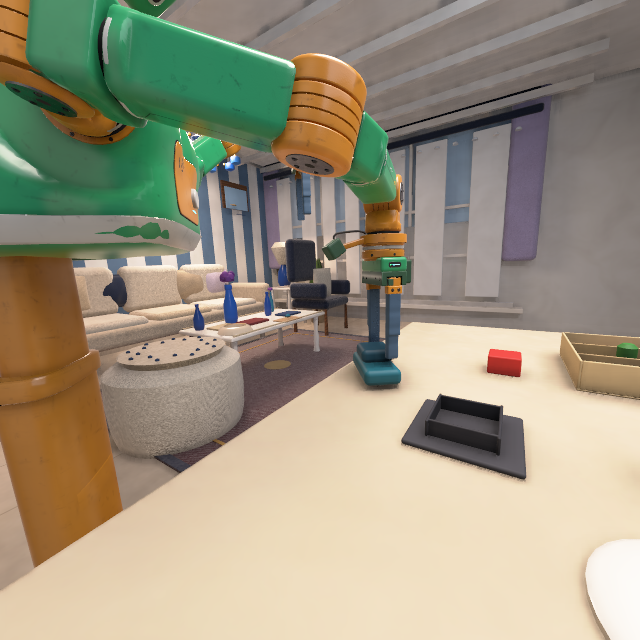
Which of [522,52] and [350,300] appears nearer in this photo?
[522,52]

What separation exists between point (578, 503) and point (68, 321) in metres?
0.612

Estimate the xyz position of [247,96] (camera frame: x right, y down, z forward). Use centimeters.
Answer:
(-5.5, -16.8, 22.1)

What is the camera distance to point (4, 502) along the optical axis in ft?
4.186

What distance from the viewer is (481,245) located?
375.3cm

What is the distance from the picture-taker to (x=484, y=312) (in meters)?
4.063

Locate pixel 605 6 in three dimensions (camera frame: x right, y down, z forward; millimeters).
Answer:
(1999, -2195, 2055)

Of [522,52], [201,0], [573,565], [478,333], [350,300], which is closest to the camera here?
[573,565]

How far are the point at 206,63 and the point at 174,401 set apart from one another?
1543 millimetres

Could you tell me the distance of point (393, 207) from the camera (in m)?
0.418

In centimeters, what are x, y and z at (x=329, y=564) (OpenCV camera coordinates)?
(0.6, 15.2, 18.2)

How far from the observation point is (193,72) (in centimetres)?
21.4

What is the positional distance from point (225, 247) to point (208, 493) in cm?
503.0

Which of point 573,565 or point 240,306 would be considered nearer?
point 573,565

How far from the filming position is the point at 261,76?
0.219 metres

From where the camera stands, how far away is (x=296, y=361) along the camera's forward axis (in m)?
2.933

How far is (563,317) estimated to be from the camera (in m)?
3.607

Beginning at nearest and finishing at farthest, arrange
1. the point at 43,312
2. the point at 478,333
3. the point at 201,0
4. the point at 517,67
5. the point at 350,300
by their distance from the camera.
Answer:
the point at 43,312, the point at 478,333, the point at 201,0, the point at 517,67, the point at 350,300

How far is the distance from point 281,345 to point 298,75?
11.040 feet

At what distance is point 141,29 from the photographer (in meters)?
0.206

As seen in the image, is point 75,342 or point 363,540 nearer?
point 363,540

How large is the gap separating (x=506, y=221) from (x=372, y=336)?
3950 mm

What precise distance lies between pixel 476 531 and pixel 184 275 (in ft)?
12.824
